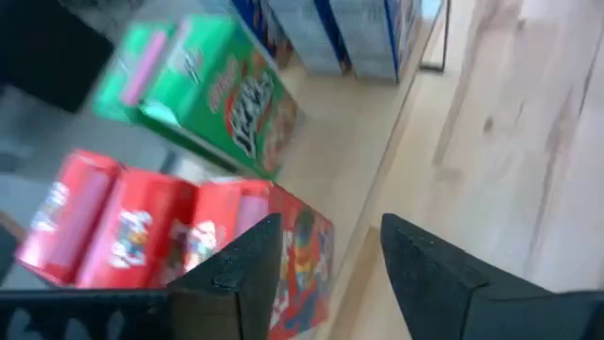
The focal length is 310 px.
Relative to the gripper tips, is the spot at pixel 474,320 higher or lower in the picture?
lower
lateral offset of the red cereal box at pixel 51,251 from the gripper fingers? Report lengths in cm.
left 15.0 cm
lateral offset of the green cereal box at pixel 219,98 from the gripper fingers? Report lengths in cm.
left 6.4 cm
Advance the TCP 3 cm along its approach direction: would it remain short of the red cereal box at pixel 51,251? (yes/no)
yes
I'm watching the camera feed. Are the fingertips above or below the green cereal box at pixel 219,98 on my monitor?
below
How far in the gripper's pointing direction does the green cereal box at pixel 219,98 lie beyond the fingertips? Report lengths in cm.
9.9 cm
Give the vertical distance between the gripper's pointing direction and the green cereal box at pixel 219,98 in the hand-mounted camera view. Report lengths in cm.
up 3.4 cm
